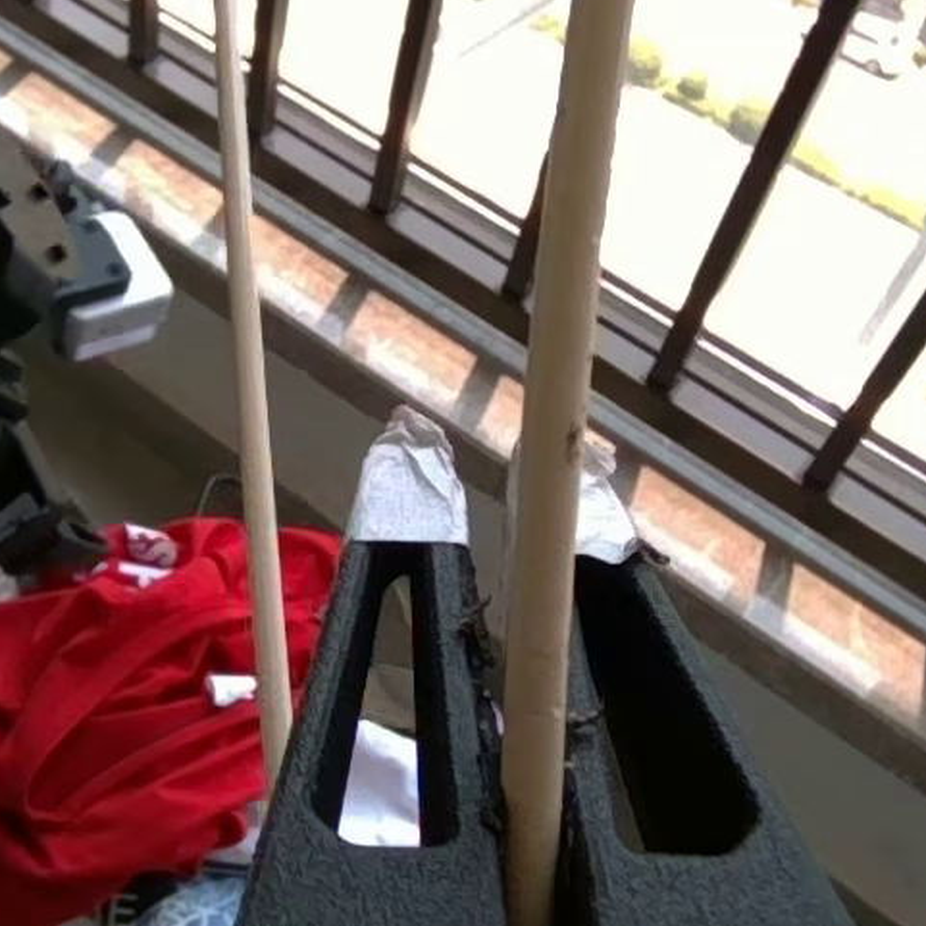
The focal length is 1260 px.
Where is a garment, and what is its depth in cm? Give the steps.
Position in the image: (66, 774)
Edge pixels: (39, 592), (67, 920)
Span in the image = sqrt((67 - 39)^2 + (920 - 592)^2) = 329 px
Actual span: about 14.9 cm
Depth = focal length * actual span / span in the image = 1260 * 14.9 / 329 = 57.1 cm
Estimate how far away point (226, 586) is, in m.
0.637
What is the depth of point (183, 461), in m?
1.163
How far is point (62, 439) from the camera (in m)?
1.178
